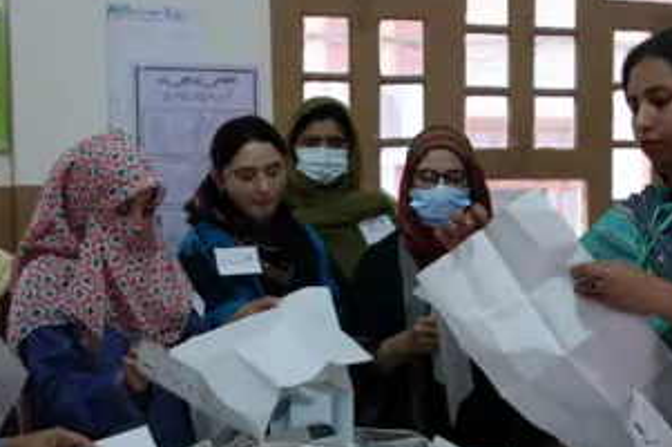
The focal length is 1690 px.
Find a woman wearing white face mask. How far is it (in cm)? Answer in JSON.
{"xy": [414, 325], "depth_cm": 382.8}
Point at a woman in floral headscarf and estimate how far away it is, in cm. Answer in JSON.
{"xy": [99, 298], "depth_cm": 327.7}
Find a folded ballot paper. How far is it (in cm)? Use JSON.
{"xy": [552, 334], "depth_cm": 282.4}
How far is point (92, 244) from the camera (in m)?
3.331
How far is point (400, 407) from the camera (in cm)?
393.9
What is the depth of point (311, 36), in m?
5.260
